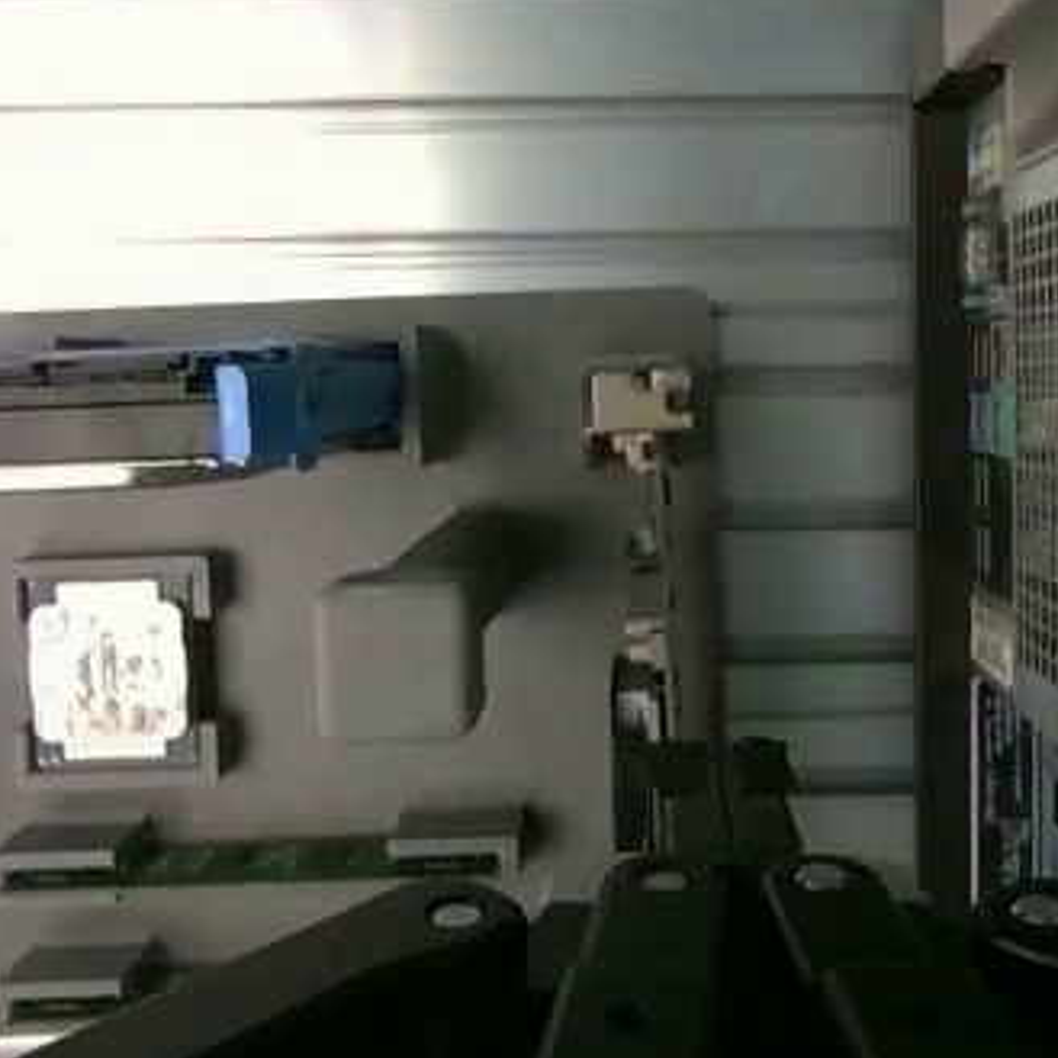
**Question:** Let me know the depth of the square silver processor chip near (110, 657). (in centimetres) Reply in plain English.
**Answer:** 34.9 cm or so.

**Question:** How wide is the square silver processor chip near (110, 657) from the gripper's point of view in centimetres? Reply in plain English.
**Answer:** 4.4 cm, roughly.

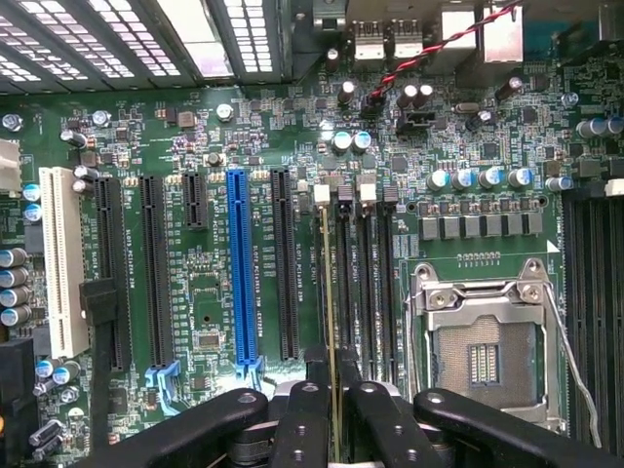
**Question:** Let me know the depth of the motherboard. (in centimetres) Reply in plain English.
**Answer:** 18.0 cm or so.

